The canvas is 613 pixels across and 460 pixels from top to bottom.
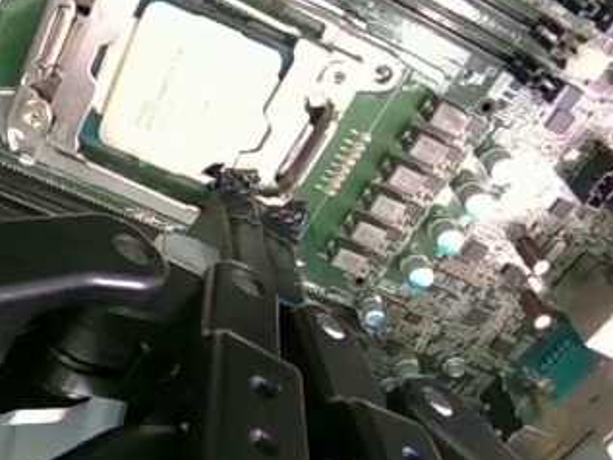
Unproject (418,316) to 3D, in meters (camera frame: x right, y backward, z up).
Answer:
(0.037, -0.265, -0.029)

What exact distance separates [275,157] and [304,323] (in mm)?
104

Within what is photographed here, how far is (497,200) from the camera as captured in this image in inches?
9.59

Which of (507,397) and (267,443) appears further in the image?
(507,397)

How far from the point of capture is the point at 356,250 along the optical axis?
24.2 centimetres

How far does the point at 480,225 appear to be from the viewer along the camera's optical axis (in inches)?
9.79

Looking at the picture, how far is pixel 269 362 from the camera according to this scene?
3.87 inches

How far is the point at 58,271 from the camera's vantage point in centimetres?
9.5

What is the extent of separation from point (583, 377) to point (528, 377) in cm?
1.9

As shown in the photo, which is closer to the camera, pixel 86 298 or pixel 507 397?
pixel 86 298

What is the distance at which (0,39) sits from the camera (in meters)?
0.20

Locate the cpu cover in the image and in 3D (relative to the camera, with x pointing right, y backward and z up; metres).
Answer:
(53, 39), at (-0.066, -0.195, 0.050)

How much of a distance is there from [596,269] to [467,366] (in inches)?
2.14

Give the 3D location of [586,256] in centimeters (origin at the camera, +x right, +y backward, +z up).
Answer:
(8.7, -25.7, -0.9)

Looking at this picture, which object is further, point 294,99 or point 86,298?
point 294,99

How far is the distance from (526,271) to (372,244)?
2.18 inches

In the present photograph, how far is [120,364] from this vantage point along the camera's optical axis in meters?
0.11

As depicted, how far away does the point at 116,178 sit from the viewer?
0.726ft
